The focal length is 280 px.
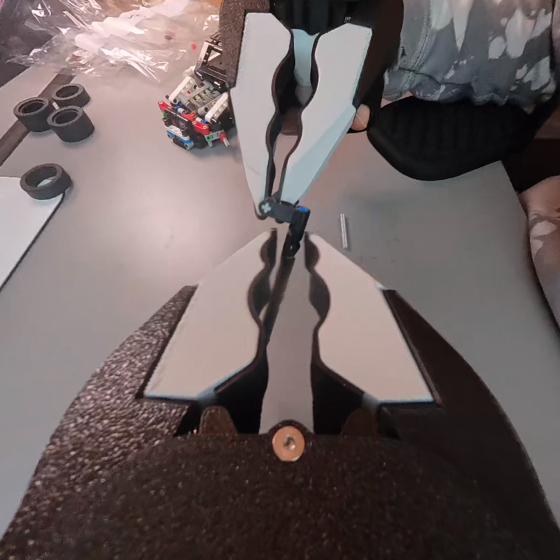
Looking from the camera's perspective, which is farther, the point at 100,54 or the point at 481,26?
the point at 100,54

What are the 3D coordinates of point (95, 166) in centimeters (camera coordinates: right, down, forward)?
(-21.5, -13.5, 33.2)

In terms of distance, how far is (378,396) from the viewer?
65 mm

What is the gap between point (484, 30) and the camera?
228 millimetres

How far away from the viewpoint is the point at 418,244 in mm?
256

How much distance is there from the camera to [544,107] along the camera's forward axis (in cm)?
29.9

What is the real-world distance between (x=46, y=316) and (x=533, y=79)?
512 millimetres

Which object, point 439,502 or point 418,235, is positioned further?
point 418,235

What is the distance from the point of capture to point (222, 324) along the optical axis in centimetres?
8.4

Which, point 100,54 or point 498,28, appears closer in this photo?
point 498,28

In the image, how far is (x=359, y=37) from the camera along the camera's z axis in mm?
129

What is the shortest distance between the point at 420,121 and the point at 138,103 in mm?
372

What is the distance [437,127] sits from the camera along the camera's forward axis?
0.295 metres

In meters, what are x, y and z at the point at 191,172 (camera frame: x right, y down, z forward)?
(-0.100, -0.124, 0.318)

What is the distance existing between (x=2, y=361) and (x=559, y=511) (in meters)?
0.393

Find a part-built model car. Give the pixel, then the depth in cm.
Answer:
(198, 109), 31.6 cm

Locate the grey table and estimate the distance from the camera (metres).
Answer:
(137, 254), 0.272 metres

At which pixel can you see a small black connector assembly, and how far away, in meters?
(294, 223), 0.135 meters

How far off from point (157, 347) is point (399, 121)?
1.138 ft

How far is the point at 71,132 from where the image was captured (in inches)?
13.56
